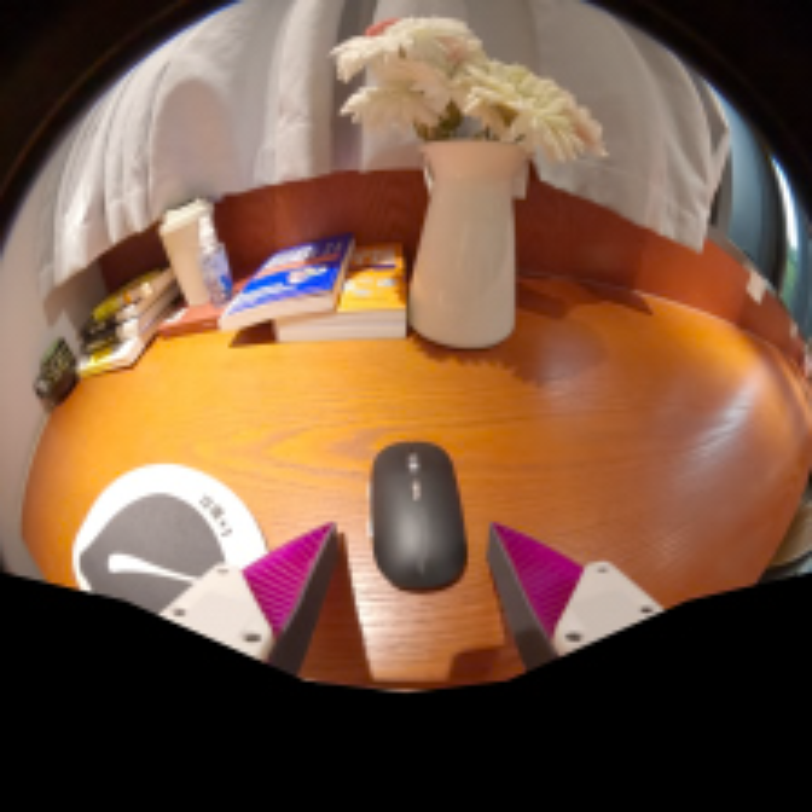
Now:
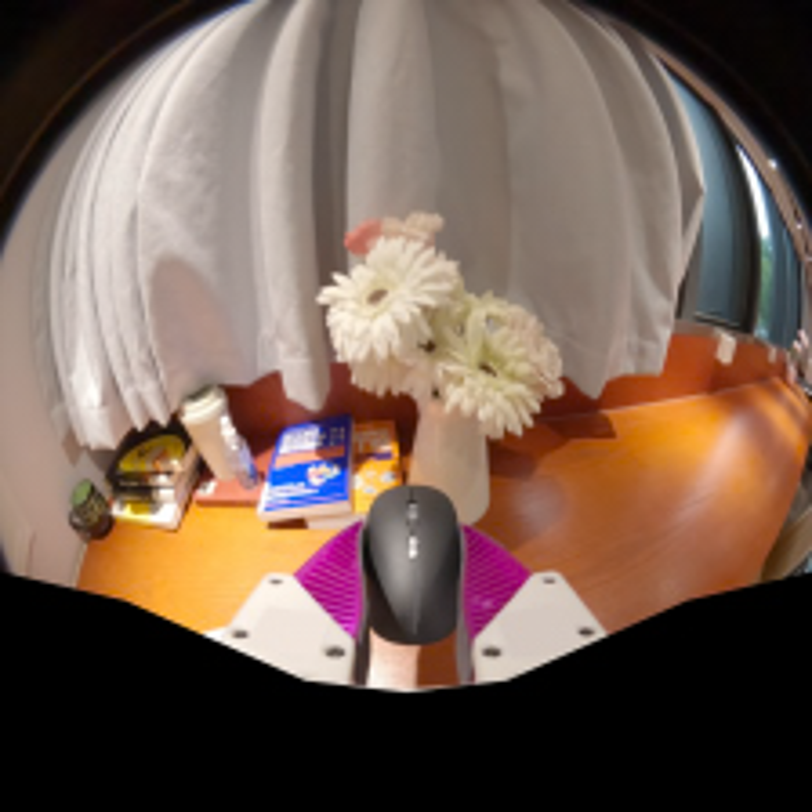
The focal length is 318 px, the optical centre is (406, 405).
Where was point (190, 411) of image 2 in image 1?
[170, 218]
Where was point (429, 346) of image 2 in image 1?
[448, 68]
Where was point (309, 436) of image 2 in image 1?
[301, 253]
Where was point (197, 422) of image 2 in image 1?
[175, 228]
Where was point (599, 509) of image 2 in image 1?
[645, 369]
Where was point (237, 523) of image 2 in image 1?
[199, 347]
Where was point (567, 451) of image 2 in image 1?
[602, 309]
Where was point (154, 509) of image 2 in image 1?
[115, 349]
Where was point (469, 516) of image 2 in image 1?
[489, 331]
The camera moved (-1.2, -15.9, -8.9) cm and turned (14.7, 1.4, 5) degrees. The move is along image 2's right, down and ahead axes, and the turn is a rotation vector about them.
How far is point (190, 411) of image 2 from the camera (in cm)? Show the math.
Same point in image 1: (170, 218)
Lens distortion: too large to triangulate
Depth: about 40.7 cm
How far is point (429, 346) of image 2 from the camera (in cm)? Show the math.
Same point in image 1: (448, 68)
Lens distortion: too large to triangulate
Depth: about 26.5 cm
